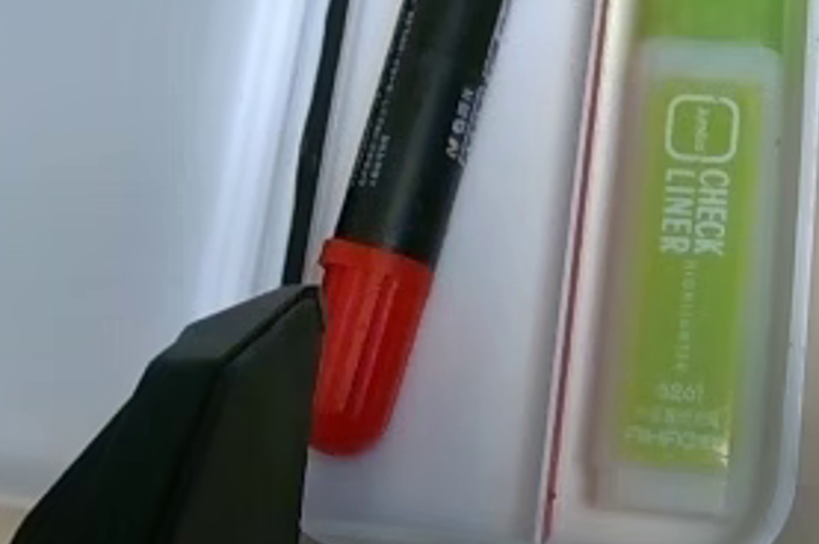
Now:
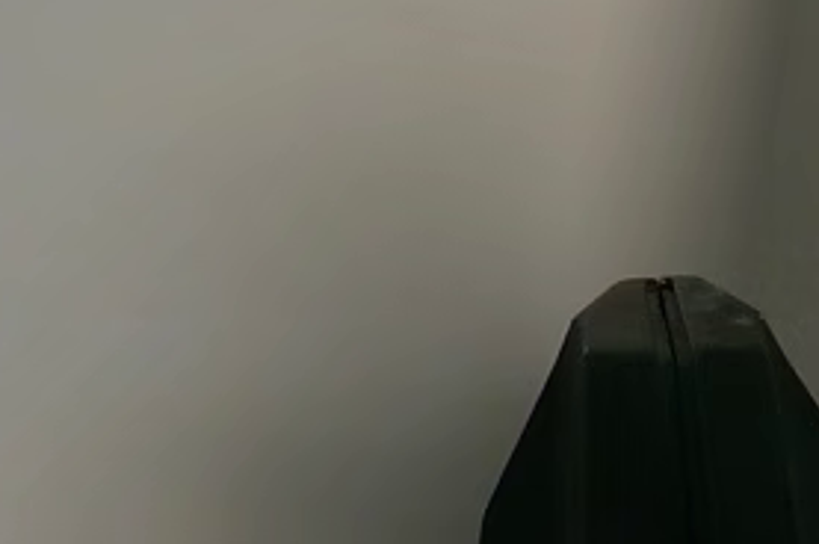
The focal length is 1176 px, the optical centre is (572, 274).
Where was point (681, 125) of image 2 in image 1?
hidden
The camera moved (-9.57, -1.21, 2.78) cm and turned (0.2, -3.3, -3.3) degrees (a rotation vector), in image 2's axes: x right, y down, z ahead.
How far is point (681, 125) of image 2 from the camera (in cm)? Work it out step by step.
In image 1: hidden, so can't triangulate
Estimated depth ≈ 18.2 cm
